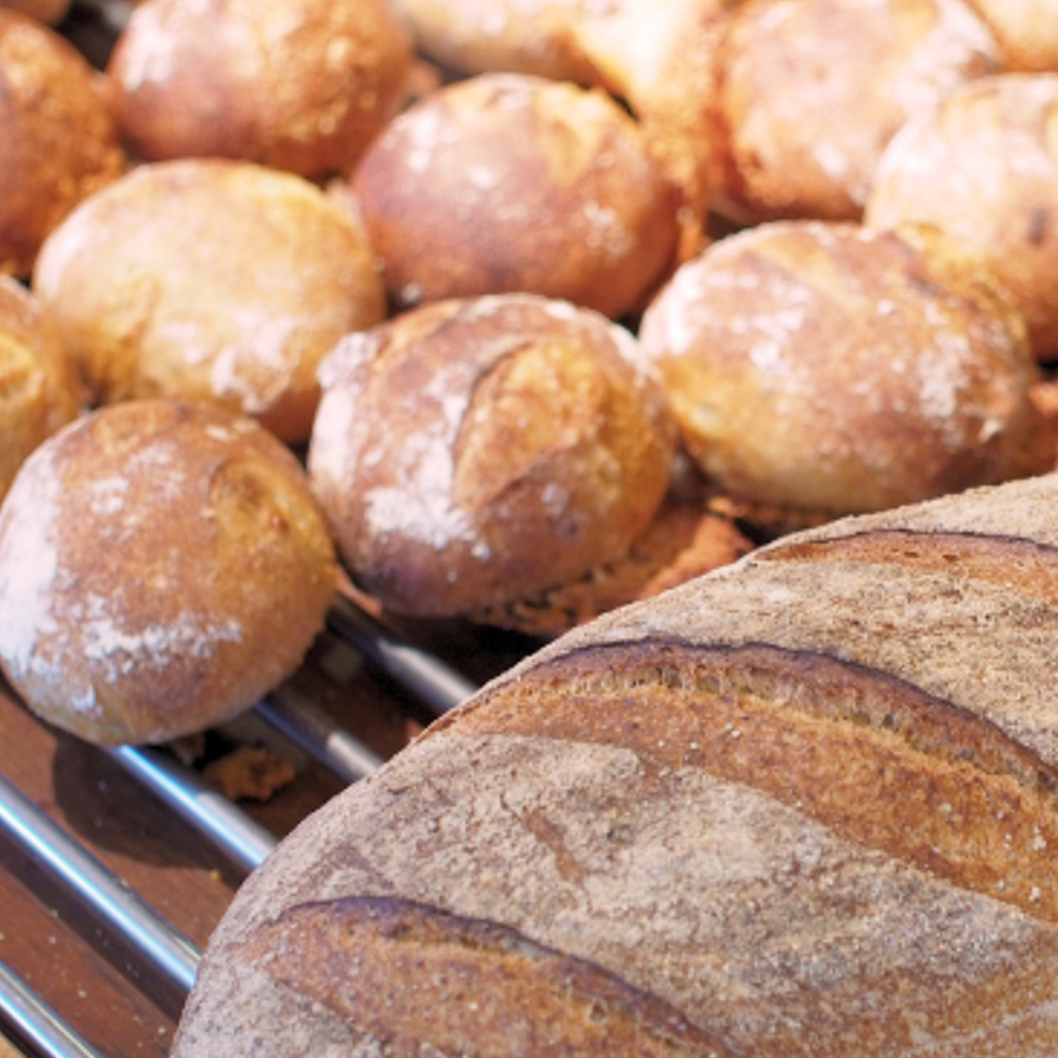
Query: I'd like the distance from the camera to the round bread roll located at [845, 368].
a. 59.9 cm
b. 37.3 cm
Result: a.
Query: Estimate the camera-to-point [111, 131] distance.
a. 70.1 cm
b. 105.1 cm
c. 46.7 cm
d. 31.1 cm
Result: a.
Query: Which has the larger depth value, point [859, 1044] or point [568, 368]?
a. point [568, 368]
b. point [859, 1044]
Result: a.
